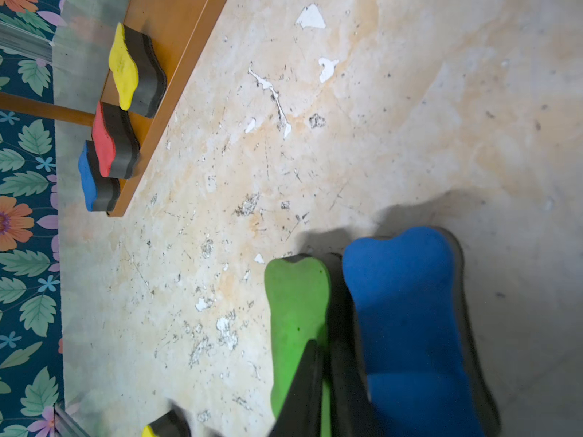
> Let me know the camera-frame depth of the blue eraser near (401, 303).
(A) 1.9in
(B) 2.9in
B
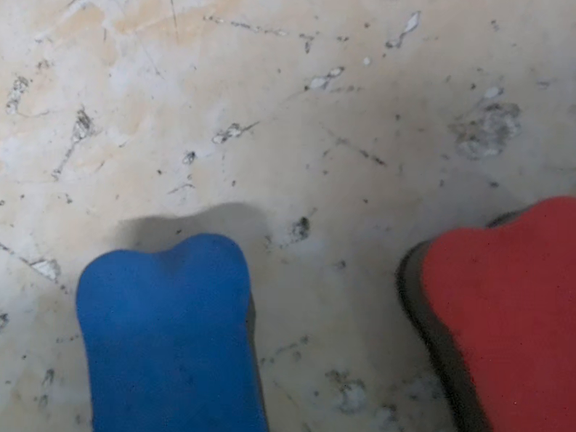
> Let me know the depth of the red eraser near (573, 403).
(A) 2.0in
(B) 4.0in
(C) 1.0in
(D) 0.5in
B
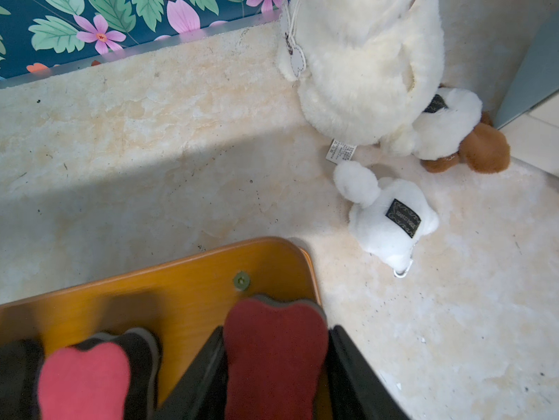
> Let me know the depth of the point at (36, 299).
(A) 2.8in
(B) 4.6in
B
